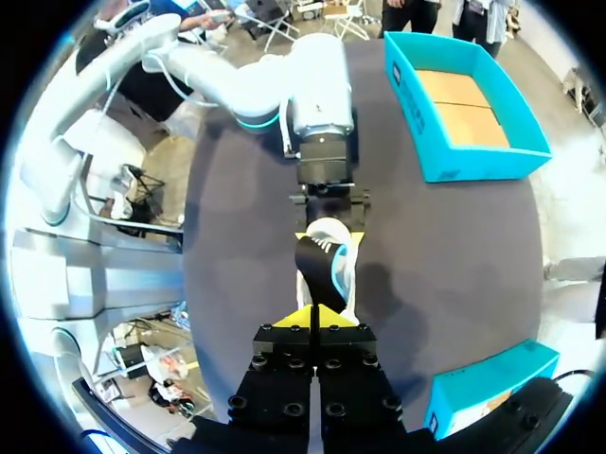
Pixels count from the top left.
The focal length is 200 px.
Does the sneaker at (328, 270) appear closer to the camera than the point at (438, 167) in this picture?
=> yes
How far away from the viewer does the point at (461, 242) sit? I need it in mm.
=> Somewhere near 316 mm.
How much farther than the point at (392, 277) is the point at (205, 225) from the camera? I need it in mm.
=> 131 mm.
Report the depth value at the point at (311, 250). I need it in mm.
=> Roughly 253 mm.
So how far away from us is the point at (302, 135) in this picture? I need it in mm.
=> 282 mm.
Please give distance of the point at (302, 135) from the sneaker at (328, 270). I need it in mm.
=> Somewhere around 203 mm.
